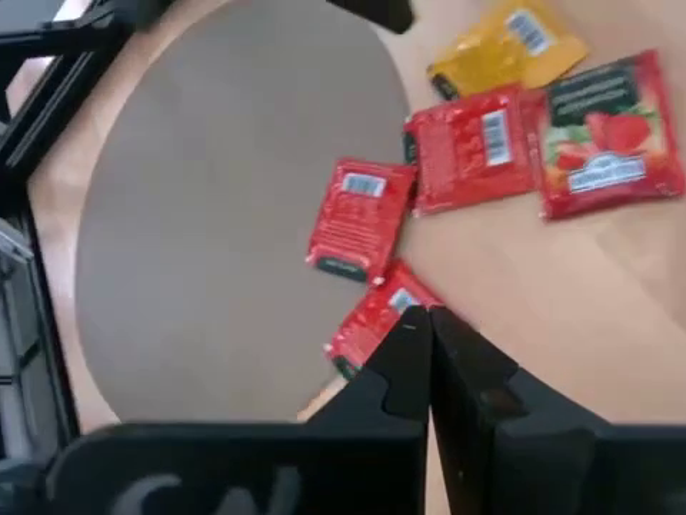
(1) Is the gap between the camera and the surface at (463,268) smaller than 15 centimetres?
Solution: no
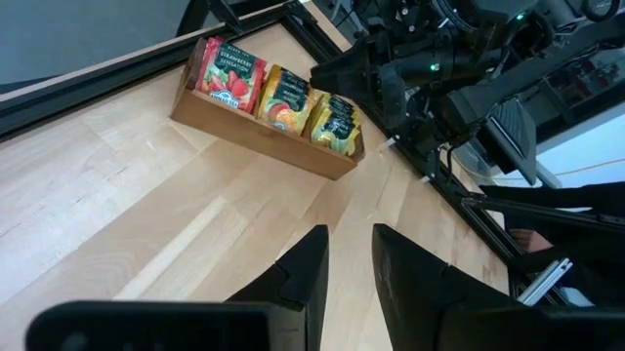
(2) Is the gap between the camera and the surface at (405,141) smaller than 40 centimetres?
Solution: no
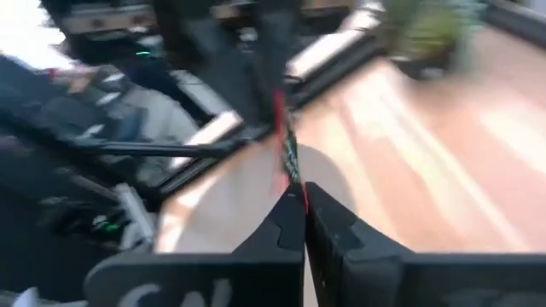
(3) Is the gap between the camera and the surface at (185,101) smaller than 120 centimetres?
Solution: no
